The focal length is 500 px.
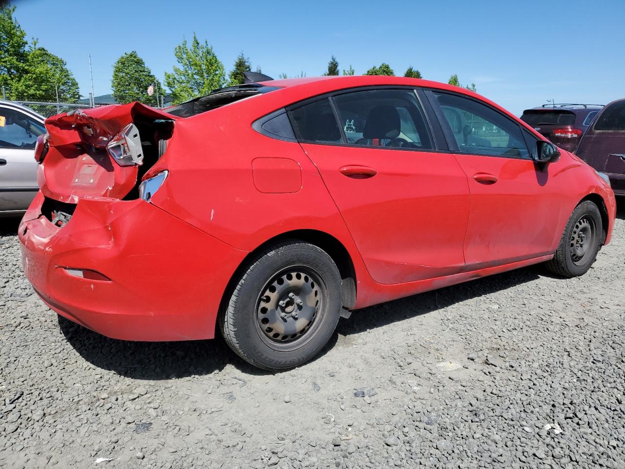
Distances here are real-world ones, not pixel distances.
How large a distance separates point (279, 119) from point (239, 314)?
3.45 ft

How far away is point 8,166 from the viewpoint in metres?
5.62

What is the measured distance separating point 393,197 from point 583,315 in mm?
1915

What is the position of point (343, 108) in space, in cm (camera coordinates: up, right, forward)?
(75, 18, 298)

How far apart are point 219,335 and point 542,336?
7.11 feet

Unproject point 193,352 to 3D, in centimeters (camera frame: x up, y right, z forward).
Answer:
(-73, -73, 307)

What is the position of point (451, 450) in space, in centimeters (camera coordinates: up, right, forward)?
(-94, 61, 218)

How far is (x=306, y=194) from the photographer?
2.64 metres

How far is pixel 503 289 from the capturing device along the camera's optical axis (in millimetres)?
4344

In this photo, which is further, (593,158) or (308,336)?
(593,158)

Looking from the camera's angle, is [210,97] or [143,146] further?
[210,97]

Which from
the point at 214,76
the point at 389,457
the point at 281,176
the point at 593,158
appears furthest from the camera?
the point at 214,76

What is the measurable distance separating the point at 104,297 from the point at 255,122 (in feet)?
3.72

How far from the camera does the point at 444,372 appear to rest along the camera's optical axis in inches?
113

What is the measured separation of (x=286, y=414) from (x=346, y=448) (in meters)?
0.39

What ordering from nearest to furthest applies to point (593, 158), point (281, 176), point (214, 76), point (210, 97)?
point (281, 176)
point (210, 97)
point (593, 158)
point (214, 76)

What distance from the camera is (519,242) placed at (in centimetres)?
390

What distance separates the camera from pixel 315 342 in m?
2.86

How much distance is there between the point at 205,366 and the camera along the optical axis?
2.91 m

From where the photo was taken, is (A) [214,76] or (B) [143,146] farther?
(A) [214,76]

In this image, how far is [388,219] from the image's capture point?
9.85ft

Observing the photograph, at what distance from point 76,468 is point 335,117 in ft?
7.13

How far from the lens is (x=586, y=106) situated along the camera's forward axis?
10594mm
